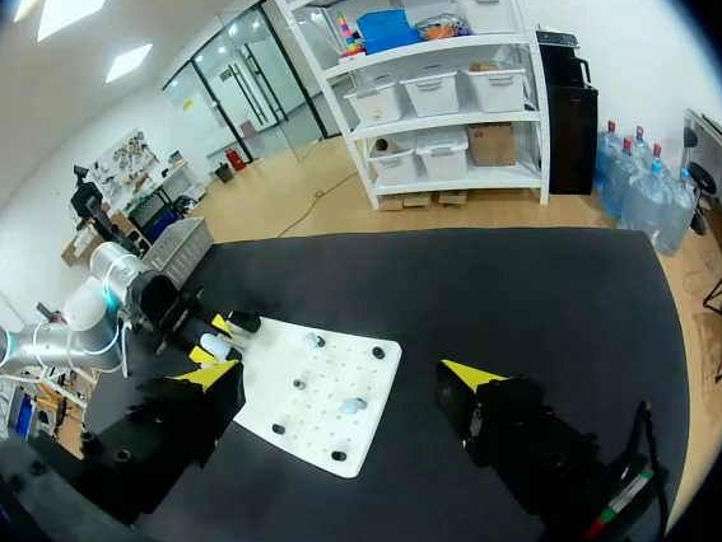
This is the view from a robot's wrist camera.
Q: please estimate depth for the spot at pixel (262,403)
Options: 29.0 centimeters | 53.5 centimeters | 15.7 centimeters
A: 29.0 centimeters
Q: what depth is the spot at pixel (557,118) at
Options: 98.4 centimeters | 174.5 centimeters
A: 98.4 centimeters
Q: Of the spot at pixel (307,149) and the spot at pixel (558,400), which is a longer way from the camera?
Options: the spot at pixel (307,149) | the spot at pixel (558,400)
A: the spot at pixel (307,149)
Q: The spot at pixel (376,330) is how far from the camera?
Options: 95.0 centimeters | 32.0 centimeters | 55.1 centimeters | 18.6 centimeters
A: 32.0 centimeters
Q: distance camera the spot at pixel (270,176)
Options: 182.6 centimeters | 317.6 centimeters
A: 317.6 centimeters
